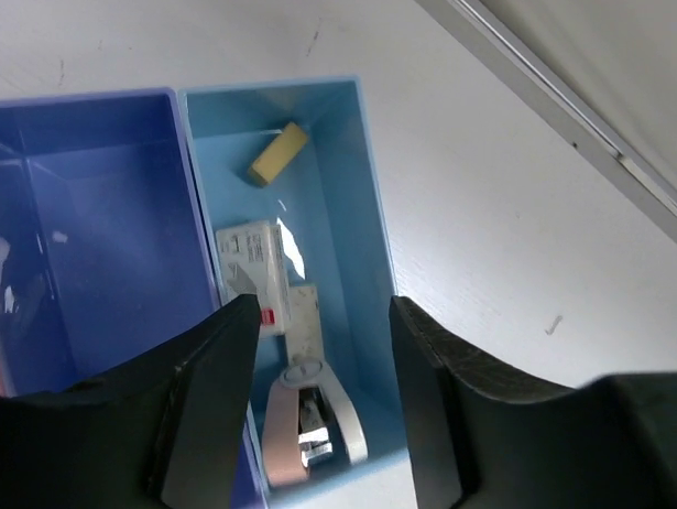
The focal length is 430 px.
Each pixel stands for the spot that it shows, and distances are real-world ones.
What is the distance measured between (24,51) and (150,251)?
111 millimetres

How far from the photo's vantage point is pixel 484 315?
0.947 feet

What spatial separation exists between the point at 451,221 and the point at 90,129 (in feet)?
0.679

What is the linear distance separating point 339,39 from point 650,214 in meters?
0.282

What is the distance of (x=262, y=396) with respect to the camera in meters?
0.235

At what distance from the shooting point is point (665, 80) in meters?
0.285

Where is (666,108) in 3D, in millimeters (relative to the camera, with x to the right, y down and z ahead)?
(233, -104, 302)

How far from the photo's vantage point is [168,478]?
7.3cm

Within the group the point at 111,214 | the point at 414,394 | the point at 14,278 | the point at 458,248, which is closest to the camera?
the point at 414,394

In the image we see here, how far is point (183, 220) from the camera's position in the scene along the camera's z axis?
22.4 cm

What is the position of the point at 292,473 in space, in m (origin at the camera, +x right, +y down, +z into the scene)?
(-0.019, 0.088, 0.173)

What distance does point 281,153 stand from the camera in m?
0.218

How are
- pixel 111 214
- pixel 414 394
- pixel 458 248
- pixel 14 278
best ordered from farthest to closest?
pixel 458 248 → pixel 111 214 → pixel 14 278 → pixel 414 394

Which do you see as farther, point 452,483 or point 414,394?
point 414,394

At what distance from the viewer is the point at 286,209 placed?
24.2 centimetres

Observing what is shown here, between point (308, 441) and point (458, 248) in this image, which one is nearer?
point (308, 441)

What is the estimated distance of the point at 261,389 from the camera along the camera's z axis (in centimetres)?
23.5

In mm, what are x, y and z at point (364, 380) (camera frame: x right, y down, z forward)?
(15, 72, 244)

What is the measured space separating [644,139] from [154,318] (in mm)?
378

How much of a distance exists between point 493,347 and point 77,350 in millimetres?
247

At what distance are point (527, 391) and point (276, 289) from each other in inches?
6.24

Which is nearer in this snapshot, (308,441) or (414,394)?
(414,394)

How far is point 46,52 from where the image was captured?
20.8cm
